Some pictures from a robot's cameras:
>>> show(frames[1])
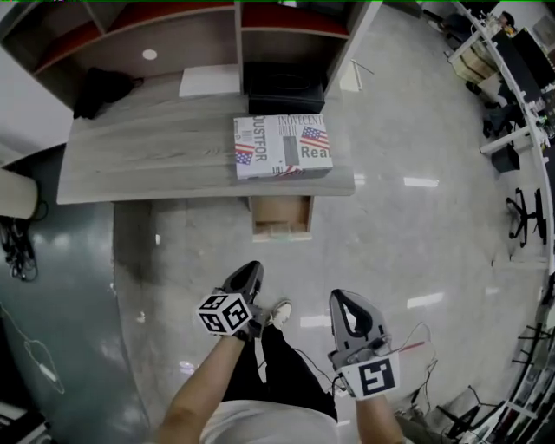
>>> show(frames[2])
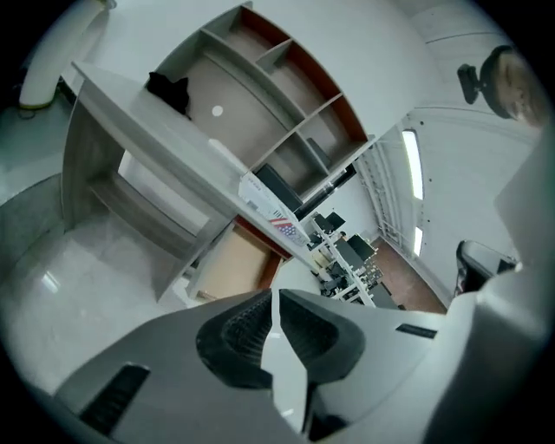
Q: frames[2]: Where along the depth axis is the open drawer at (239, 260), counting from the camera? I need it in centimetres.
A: Looks like 34.5 centimeters.
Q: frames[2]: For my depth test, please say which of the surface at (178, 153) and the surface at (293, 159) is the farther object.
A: The surface at (293, 159), it's more distant.
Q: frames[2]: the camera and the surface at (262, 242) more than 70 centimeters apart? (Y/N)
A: N.
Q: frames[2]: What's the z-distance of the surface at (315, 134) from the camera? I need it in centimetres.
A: Its depth is about 56.9 centimeters.
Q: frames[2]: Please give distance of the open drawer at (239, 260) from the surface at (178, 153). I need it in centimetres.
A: I'd say 28.5 centimeters.
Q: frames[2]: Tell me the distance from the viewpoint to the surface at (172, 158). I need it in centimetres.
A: 16.6 centimeters from the camera.
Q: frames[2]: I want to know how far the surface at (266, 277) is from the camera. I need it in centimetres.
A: It's 37.5 centimeters away.
